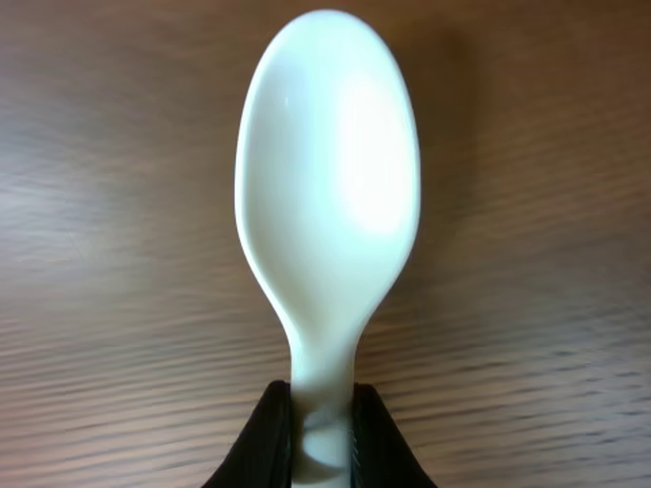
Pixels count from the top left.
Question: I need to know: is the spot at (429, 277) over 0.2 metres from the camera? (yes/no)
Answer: No

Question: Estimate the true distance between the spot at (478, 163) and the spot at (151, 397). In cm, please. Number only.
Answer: 10.4

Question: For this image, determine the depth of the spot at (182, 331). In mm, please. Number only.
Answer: 114

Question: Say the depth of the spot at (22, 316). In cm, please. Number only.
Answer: 11.8

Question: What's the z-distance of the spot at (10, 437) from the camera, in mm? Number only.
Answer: 128

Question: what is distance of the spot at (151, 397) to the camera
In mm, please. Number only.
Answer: 120

